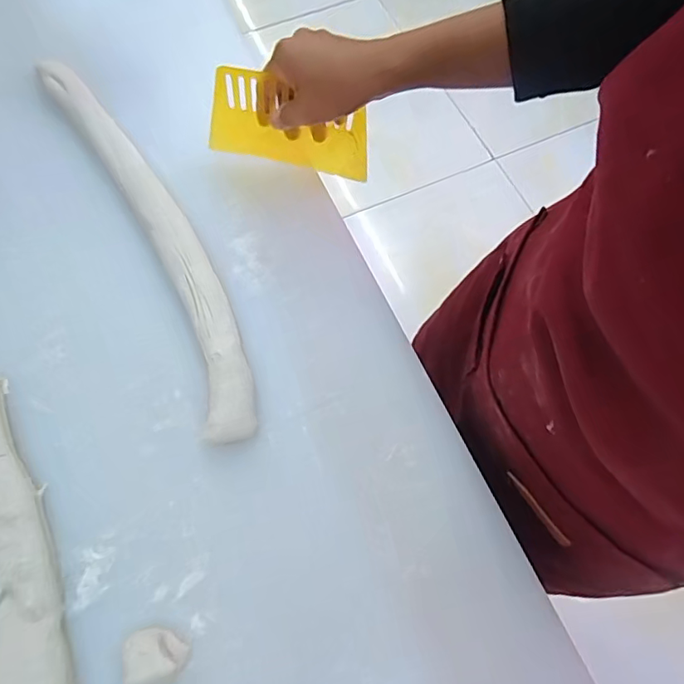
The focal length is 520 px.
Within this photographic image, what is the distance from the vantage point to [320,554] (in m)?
0.389

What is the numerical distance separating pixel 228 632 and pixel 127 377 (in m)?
0.211

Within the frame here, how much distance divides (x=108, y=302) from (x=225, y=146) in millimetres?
184

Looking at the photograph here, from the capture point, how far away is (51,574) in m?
0.369

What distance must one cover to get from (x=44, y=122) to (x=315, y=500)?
17.81 inches

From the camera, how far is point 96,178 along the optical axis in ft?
1.579

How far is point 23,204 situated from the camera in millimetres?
476

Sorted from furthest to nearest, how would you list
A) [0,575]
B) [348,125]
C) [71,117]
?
[71,117], [348,125], [0,575]

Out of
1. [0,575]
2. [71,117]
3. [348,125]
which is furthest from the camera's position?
[71,117]

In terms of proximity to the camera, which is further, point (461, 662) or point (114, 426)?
point (114, 426)

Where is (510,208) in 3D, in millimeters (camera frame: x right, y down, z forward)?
(462, -366, 1421)

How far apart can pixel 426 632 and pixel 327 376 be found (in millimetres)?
201

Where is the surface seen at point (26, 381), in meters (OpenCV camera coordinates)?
(-0.267, 0.033, 0.428)

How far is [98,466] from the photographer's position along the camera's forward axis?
0.405 meters

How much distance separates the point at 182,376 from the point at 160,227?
0.141 metres

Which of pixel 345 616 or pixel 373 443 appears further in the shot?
pixel 373 443

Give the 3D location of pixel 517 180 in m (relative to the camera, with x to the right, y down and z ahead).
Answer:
(0.485, -0.447, 1.434)

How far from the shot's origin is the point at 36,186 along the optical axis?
48.2 cm

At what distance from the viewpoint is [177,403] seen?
42.4 centimetres

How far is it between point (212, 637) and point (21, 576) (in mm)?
142

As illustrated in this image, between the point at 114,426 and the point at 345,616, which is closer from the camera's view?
the point at 345,616

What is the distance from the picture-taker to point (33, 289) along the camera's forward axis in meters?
0.450

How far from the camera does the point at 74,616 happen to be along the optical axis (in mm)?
370
